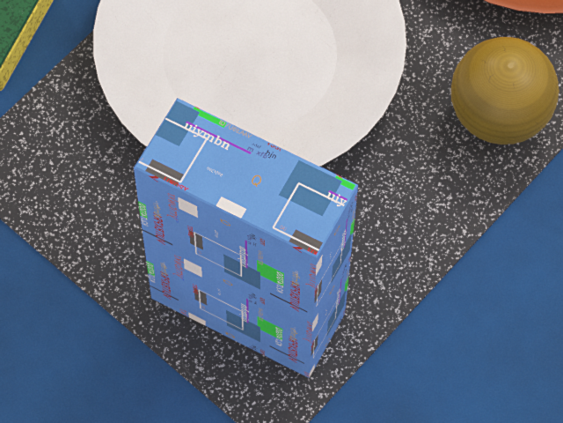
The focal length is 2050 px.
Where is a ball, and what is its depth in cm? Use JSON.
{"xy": [504, 90], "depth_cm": 105.6}
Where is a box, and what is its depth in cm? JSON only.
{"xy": [245, 235], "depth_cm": 92.1}
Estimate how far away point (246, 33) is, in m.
1.125
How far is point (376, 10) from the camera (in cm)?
111.7
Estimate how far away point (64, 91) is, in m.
1.114
